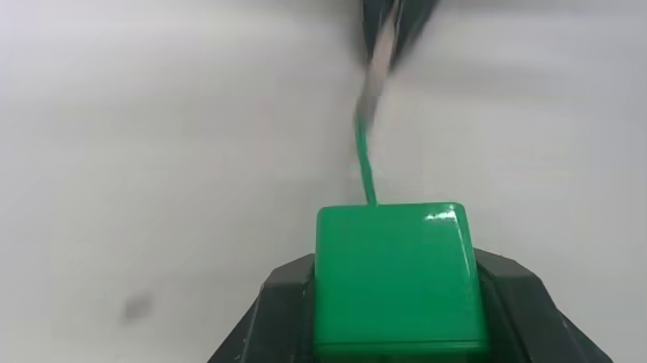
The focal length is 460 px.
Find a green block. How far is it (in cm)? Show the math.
Location: (398, 305)
Opposite edges: (316, 303), (480, 297)
Apparent span = √((480 - 316)² + (303 - 297)²) = 164 px
True span ≈ 2.7 cm
Depth = focal length · true span / apparent span = 460 · 2.7 / 164 = 7.6 cm
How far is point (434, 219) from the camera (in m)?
0.083
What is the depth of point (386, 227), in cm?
8.2
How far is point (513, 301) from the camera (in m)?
0.070
